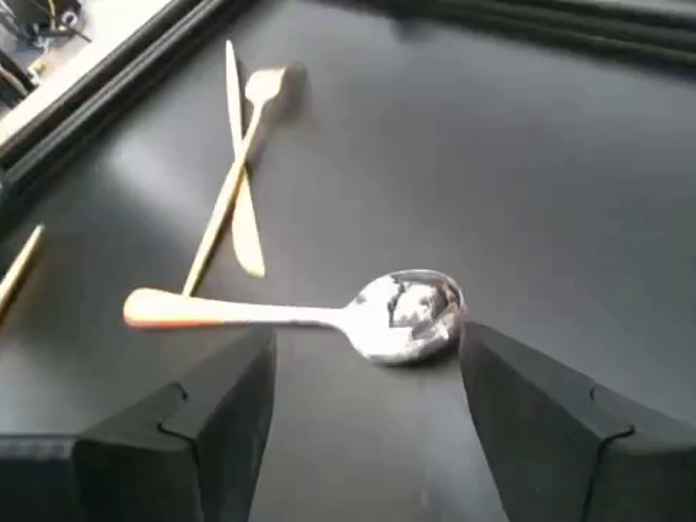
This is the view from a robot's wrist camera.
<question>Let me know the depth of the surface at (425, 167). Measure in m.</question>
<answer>That's 0.234 metres.</answer>
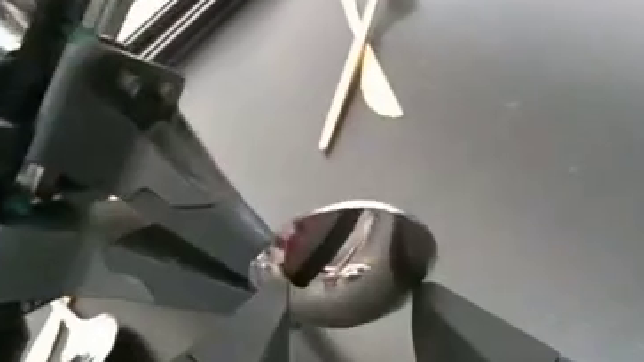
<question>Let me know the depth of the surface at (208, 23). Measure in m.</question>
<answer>That's 0.483 metres.</answer>
